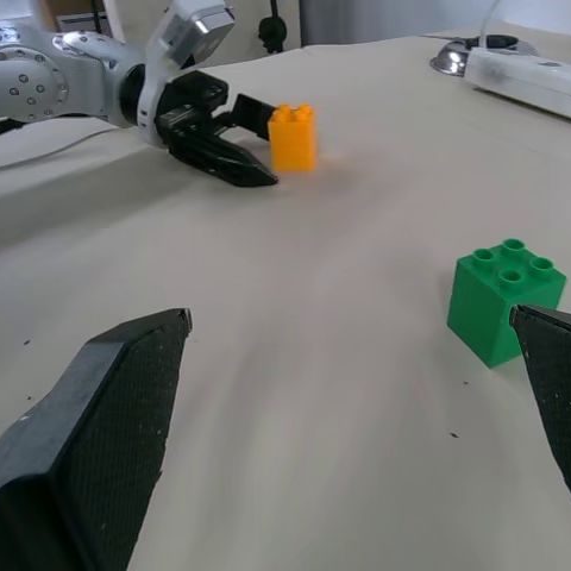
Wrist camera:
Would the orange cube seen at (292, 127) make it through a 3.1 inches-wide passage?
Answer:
Yes.
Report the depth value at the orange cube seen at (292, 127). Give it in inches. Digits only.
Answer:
14
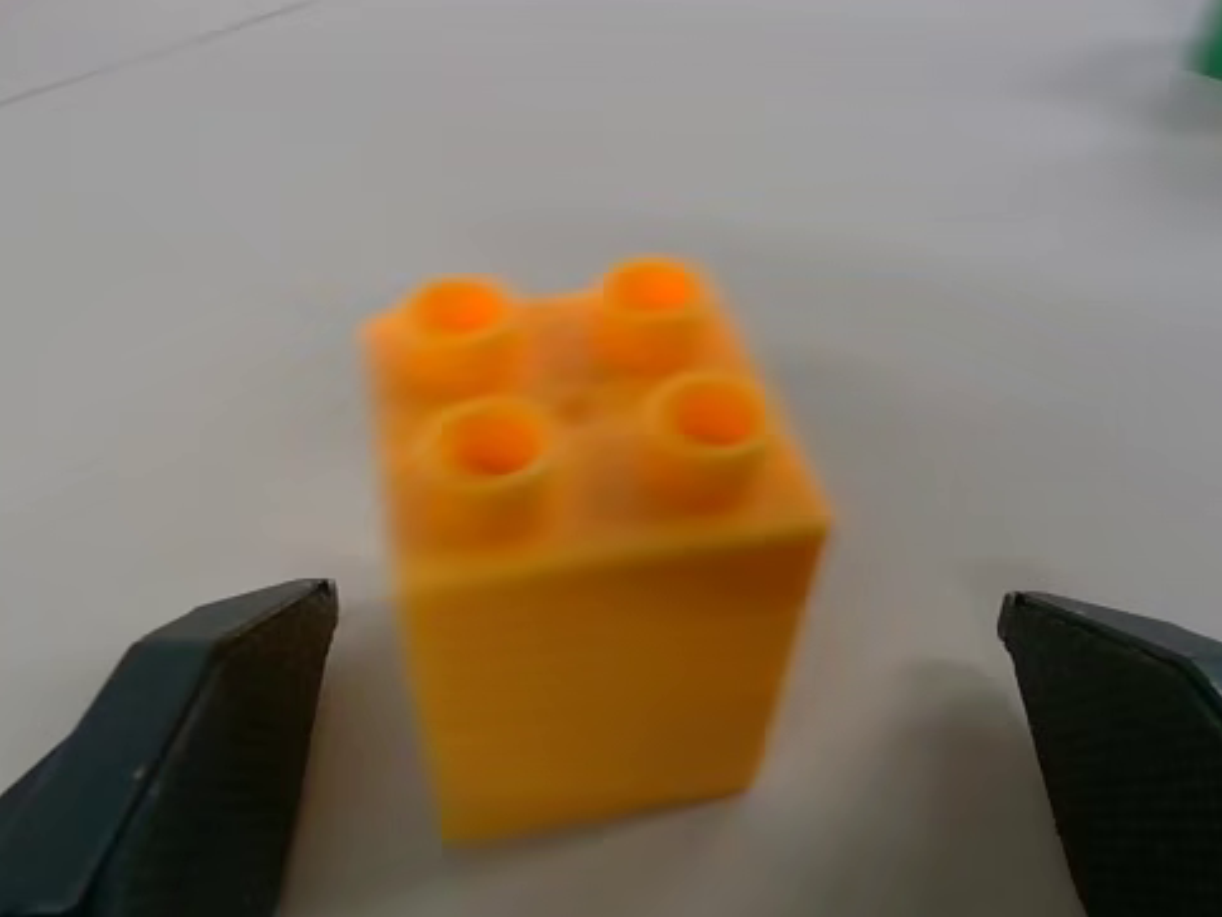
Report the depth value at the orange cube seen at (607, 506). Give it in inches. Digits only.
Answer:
3
